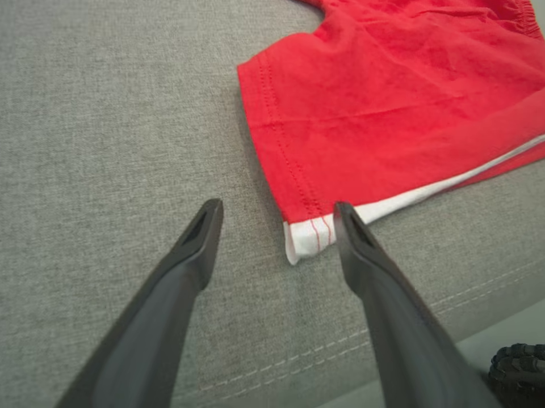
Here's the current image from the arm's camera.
Taking depth into account, the surface at (355, 144) and the surface at (64, 24) are 190mm apart.
The surface at (313, 363) lies at roughly 120mm from the camera.
Looking through the camera, the surface at (51, 277) is about 104mm away.
A straight line from the surface at (512, 206) to the surface at (313, 363) would be 159mm long.
Of the two, the surface at (385, 293) and the surface at (64, 24), the one nearest the camera is the surface at (385, 293).
The depth of the surface at (355, 144) is 154mm.
The 3D distance between the surface at (249, 72) and the surface at (385, 293) comes to 125mm.
Measured from the camera, the surface at (512, 206) is 171mm away.
